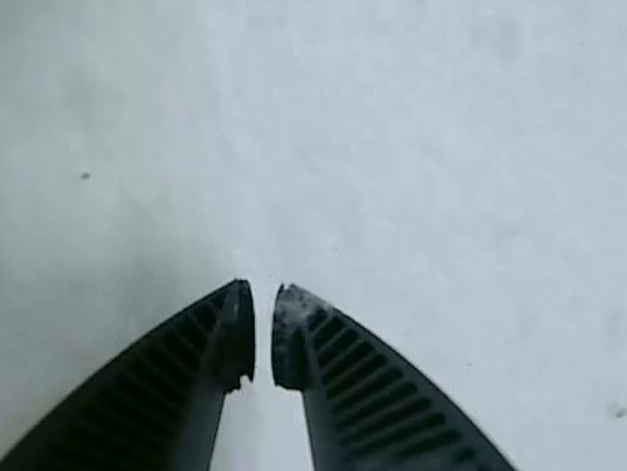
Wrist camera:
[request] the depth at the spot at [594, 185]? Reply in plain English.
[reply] I'd say 19.3 cm.
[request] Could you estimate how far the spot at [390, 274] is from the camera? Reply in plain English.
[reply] It's about 17.6 cm away.
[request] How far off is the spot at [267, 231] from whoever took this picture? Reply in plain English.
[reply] The camera is 16.7 cm from the spot at [267, 231].
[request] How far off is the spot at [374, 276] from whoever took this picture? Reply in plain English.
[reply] About 17.4 cm.
